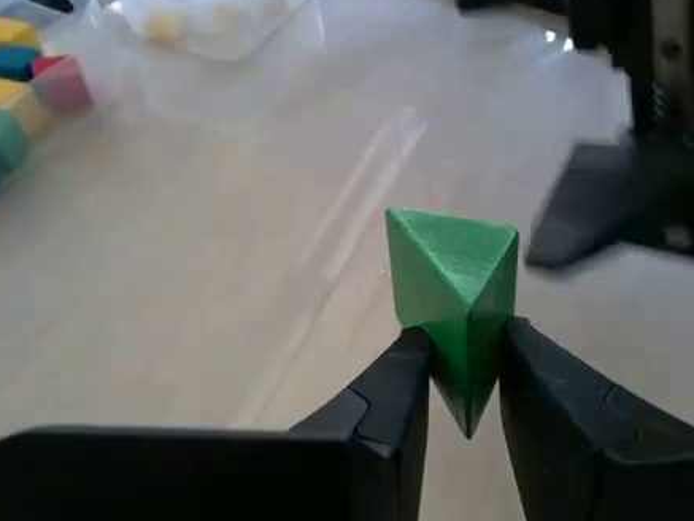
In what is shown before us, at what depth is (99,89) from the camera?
1.453ft

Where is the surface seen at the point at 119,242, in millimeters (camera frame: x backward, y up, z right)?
(-356, 12, -150)

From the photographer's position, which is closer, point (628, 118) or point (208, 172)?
point (208, 172)

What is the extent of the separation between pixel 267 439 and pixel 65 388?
12.03 inches

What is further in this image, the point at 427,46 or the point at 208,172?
the point at 427,46

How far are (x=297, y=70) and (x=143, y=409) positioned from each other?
12.64 inches

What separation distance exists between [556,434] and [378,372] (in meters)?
0.027

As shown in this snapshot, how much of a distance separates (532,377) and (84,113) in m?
0.445

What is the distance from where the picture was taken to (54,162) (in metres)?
0.398

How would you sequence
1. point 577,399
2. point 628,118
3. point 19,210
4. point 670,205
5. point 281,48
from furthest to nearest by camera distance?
point 281,48, point 628,118, point 19,210, point 670,205, point 577,399

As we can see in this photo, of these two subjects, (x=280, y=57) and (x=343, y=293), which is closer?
(x=343, y=293)

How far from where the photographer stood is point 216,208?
37.5 cm

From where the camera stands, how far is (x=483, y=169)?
40.4 centimetres

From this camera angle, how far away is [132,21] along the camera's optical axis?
48.7 cm

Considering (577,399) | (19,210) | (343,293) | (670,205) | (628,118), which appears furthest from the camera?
(628,118)

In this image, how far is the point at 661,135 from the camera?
162 millimetres

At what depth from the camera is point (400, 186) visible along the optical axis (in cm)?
39.1

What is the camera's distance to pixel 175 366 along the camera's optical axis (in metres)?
0.304

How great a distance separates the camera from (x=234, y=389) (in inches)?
11.64

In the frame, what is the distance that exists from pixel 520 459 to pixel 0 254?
367 millimetres

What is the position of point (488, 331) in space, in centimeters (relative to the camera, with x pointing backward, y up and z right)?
(-8.9, -1.2, 2.5)

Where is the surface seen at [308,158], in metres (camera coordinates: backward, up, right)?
(-0.407, 0.080, -0.029)

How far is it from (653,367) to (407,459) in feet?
1.010
